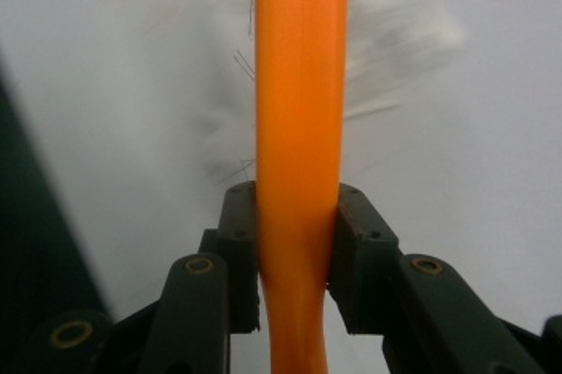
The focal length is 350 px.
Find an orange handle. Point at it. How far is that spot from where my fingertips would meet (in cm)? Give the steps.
Where the fingertips would meet: at (287, 211), depth ≈ 11.2 cm
Orange handle: at (300, 24), depth ≈ 7.8 cm
Ahead = object depth - fingertip depth = 7.8 - 11.2 = -3.4 cm
Right of the fingertips ≈ 0.0 cm
Down from the fingertips ≈ -4.4 cm
Distance = sqrt(ahead^2 + right^2 + down^2) = sqrt((-3.4)^2 + 0.0^2 + (-4.4)^2) = 5.6 cm
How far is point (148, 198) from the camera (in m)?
0.208
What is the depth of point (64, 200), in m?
0.209
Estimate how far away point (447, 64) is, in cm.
22.1
